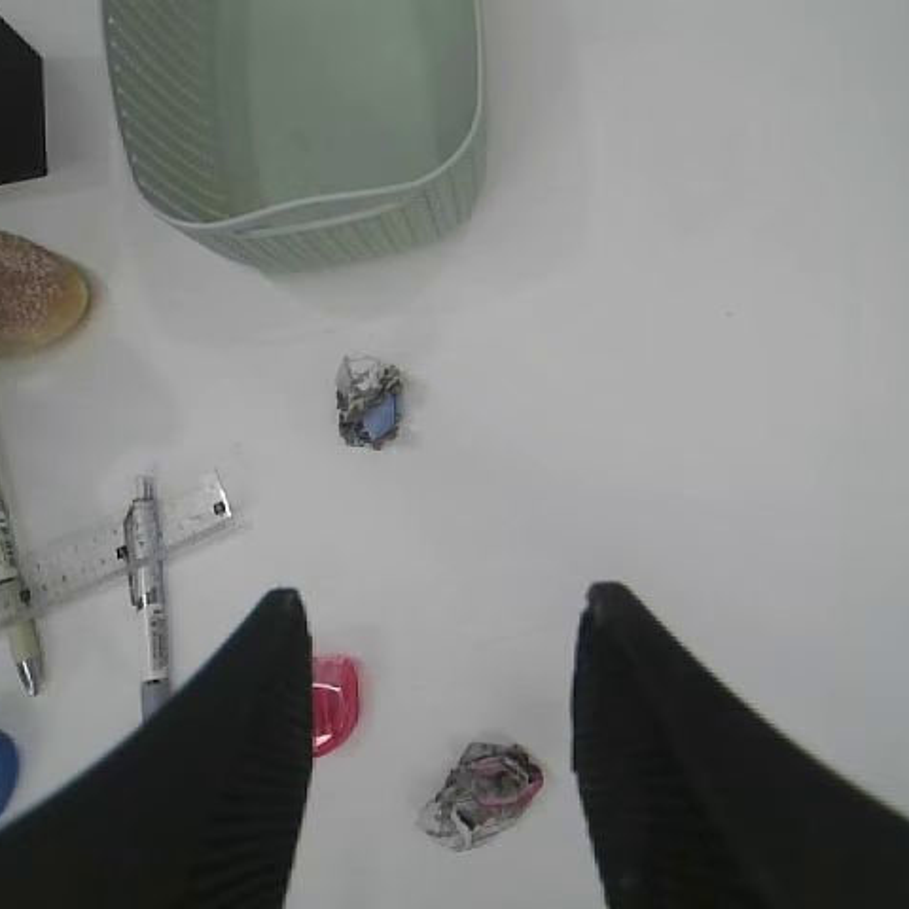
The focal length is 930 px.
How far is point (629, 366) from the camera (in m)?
0.43
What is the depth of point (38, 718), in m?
0.44
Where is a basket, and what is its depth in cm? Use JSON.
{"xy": [303, 133], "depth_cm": 47.5}
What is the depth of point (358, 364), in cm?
41.4
